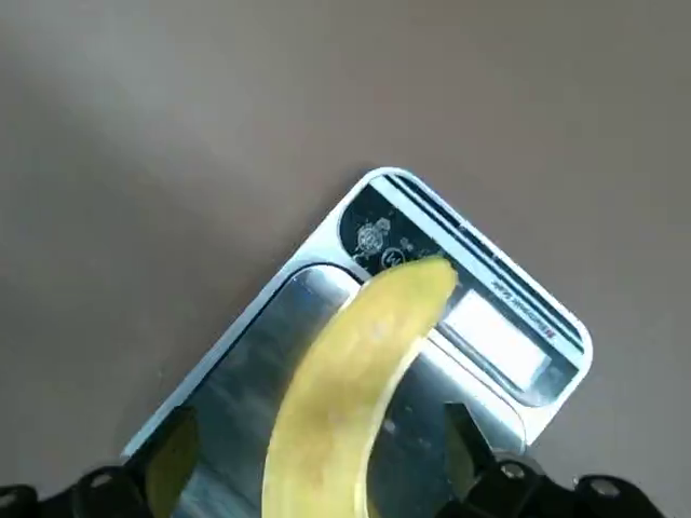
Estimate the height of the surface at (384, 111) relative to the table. Its height is 0.000 m.
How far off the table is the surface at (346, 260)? It's 0.022 m up.
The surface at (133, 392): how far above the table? Its height is 0.000 m.
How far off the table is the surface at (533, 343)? It's 0.020 m up.
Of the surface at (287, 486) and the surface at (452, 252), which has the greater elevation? The surface at (287, 486) is higher.
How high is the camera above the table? It's 0.216 m up.
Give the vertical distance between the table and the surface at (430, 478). Its height is 0.020 m.
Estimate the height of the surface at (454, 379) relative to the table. It's 0.021 m up.
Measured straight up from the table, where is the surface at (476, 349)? It's 0.020 m up.
